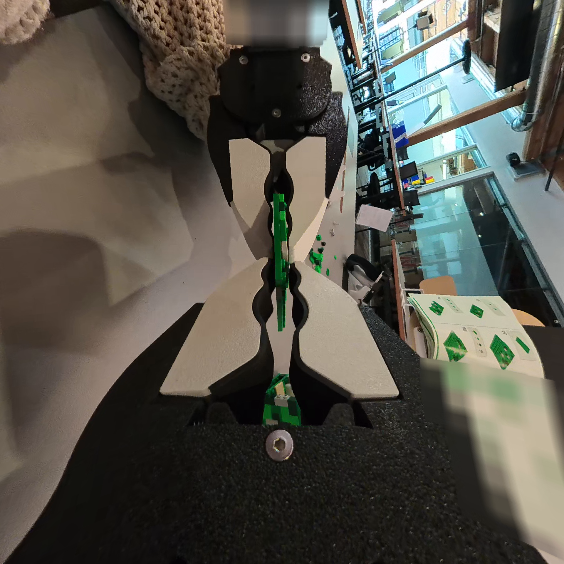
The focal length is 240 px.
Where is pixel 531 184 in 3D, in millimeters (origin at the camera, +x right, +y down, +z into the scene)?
(4360, -1704, 4129)

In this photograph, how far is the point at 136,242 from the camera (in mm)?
183

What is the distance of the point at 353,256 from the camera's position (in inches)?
26.18

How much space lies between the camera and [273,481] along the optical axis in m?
0.04

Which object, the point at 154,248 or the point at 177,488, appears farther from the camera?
the point at 154,248

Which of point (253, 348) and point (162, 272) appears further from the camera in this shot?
point (162, 272)

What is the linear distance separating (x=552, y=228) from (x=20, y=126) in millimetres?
5515

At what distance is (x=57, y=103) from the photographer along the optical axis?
6.00 inches

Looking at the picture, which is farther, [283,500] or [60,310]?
[60,310]

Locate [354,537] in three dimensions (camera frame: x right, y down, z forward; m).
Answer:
(0.012, 0.041, 0.038)

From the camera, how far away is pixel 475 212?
455.1 cm

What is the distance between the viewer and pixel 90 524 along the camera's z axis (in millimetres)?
39

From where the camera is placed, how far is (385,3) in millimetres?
4440

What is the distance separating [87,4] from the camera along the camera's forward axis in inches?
6.95

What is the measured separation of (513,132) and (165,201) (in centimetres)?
704.9

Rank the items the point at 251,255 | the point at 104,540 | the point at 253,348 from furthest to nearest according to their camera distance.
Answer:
1. the point at 251,255
2. the point at 253,348
3. the point at 104,540

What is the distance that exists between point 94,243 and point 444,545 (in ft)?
0.67

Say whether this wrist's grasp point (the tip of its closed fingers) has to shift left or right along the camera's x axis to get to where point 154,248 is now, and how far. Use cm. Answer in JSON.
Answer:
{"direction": "left", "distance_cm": 10.5}

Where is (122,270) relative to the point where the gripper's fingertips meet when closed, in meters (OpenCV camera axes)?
(-0.115, 0.002, 0.028)

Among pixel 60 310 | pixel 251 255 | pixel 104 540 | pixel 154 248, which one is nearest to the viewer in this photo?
pixel 104 540

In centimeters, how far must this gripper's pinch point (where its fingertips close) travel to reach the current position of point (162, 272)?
11.4

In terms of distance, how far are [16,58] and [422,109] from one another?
22.030 feet

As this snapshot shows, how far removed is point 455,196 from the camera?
16.248ft

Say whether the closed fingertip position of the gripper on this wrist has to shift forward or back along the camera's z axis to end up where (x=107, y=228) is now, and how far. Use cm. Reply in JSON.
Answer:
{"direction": "forward", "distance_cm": 2.4}

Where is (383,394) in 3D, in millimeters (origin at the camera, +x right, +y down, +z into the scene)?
(27, 30, 63)

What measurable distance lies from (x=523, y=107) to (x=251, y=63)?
18.651 ft

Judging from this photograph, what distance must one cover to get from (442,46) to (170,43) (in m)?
7.42
